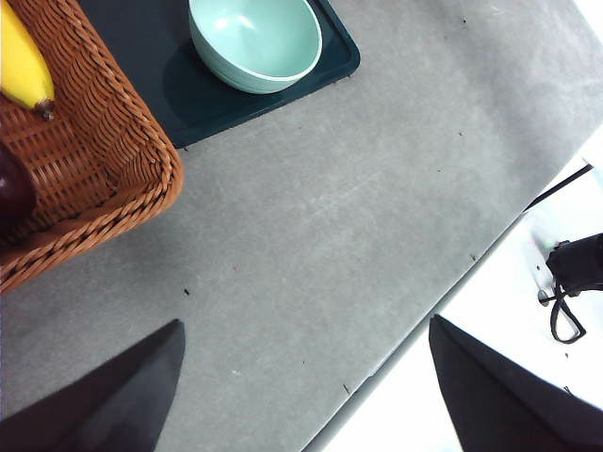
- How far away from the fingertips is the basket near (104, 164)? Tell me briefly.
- Roughly 26.3 cm.
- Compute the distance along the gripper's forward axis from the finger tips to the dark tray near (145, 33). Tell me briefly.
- Still 31.1 cm.
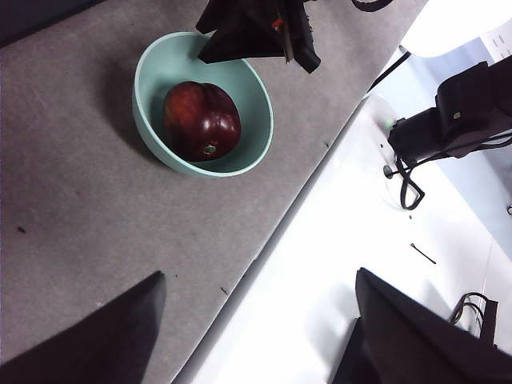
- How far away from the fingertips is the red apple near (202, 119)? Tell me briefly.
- Roughly 18.4 cm.
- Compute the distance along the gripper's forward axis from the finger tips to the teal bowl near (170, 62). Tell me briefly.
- Still 21.5 cm.
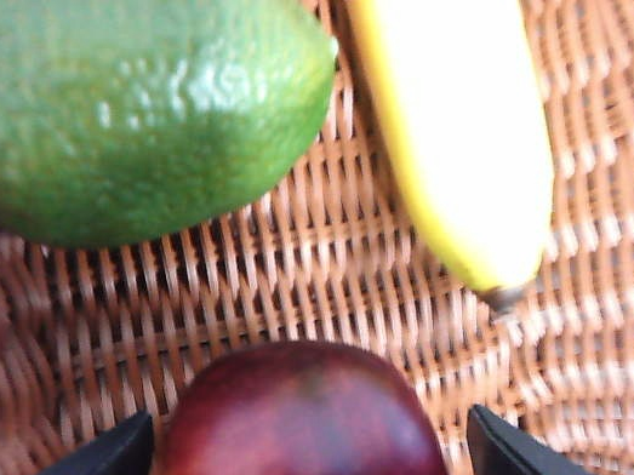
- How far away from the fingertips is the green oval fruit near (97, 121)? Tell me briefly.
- Roughly 7.5 cm.
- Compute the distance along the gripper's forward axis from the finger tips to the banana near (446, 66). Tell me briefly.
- Still 3.3 cm.
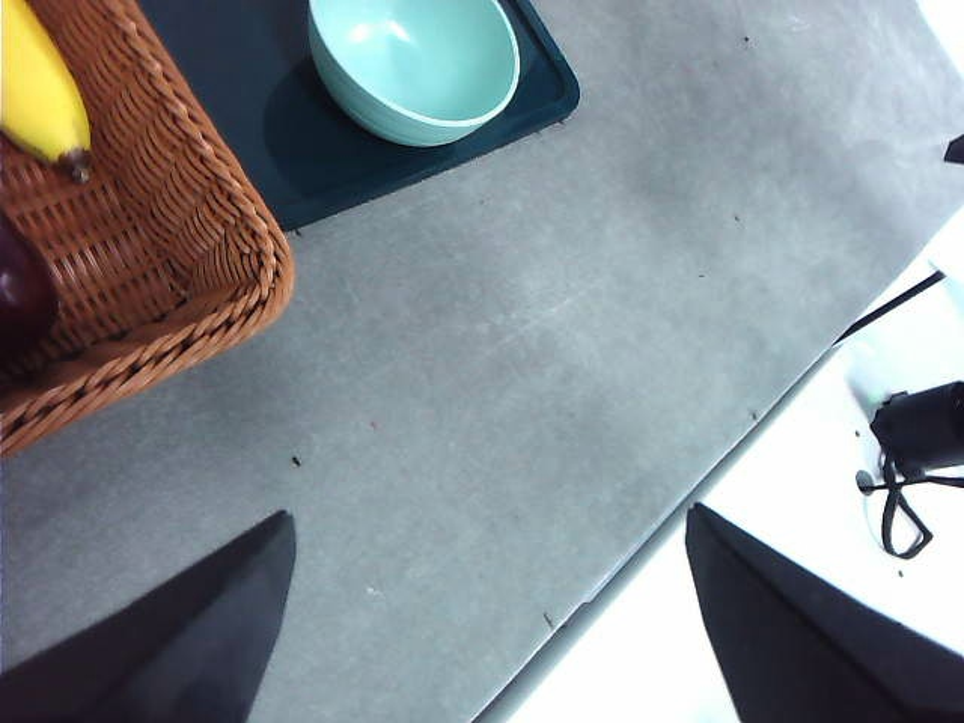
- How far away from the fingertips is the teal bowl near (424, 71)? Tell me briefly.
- Roughly 37.6 cm.
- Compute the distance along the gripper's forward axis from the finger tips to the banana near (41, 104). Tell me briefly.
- Still 19.1 cm.
